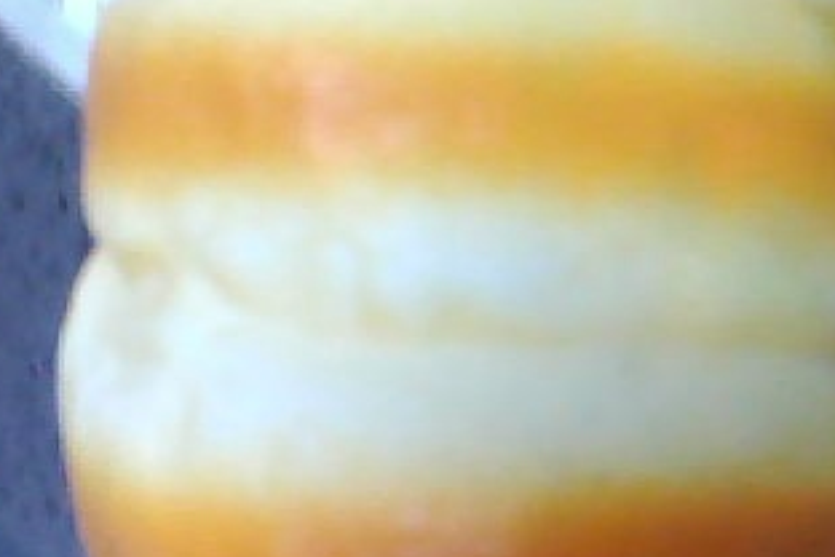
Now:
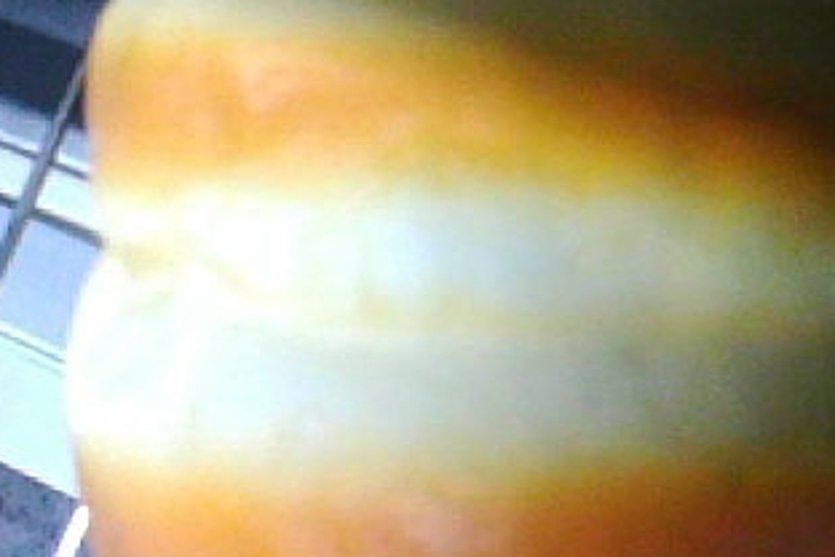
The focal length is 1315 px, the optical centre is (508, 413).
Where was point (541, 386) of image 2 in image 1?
moved
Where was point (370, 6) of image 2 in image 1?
moved
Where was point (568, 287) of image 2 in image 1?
moved
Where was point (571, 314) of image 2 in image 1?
moved
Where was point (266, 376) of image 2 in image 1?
moved
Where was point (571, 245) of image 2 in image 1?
moved
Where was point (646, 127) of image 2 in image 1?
moved
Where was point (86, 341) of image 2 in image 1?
moved
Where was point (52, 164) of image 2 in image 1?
out of view
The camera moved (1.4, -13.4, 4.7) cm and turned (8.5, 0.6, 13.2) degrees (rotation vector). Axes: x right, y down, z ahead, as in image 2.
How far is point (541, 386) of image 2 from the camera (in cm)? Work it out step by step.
In image 1: it moved, so can't triangulate
Depth ≈ 6.4 cm
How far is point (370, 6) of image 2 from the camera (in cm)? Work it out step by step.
In image 1: it moved, so can't triangulate
Depth ≈ 6.7 cm
